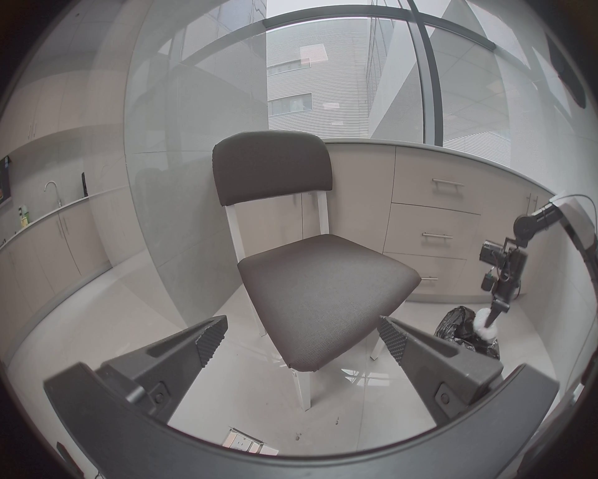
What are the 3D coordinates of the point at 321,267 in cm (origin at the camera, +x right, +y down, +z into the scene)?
(5.5, 6.8, 39.3)

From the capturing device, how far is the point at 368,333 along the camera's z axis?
0.781ft

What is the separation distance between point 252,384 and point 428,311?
946 millimetres

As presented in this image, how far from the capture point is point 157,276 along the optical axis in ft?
1.585

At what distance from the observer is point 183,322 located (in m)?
0.591

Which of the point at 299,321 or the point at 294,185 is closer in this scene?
the point at 299,321

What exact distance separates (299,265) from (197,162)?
0.619 m

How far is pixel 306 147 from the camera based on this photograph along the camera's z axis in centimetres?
47.4

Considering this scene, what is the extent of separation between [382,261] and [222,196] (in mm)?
457

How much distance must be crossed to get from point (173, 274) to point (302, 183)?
0.606 m

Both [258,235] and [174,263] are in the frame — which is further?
[258,235]

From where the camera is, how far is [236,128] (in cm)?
76.8

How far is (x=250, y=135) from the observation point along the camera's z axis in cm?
38.3

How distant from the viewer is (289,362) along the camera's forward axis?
195 millimetres

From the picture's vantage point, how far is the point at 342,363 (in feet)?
1.759

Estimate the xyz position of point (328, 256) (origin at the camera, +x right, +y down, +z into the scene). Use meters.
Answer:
(0.082, 0.045, 0.440)

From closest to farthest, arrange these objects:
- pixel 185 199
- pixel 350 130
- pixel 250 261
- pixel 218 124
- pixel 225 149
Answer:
pixel 225 149, pixel 250 261, pixel 185 199, pixel 218 124, pixel 350 130

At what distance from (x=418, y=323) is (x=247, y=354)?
2.758ft

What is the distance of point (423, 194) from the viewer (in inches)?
20.88

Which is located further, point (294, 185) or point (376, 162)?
point (376, 162)

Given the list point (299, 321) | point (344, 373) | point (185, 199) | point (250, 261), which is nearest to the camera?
point (299, 321)

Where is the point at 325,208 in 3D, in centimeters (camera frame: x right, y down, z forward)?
(10.0, -12.2, 61.0)

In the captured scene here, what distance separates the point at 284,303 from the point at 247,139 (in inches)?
16.28
